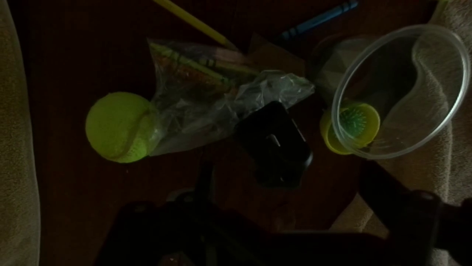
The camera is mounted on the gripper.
If the camera had to face the tennis ball squarely, which way would it rotate, right or left? Answer: left
If the yellow cup were pushed toward the left edge of the photo, would it get horizontally farther from the tennis ball? Answer: no
After the wrist spins the camera 360 degrees about its viewing axis, where does the yellow cup appear, right or left? Answer: right
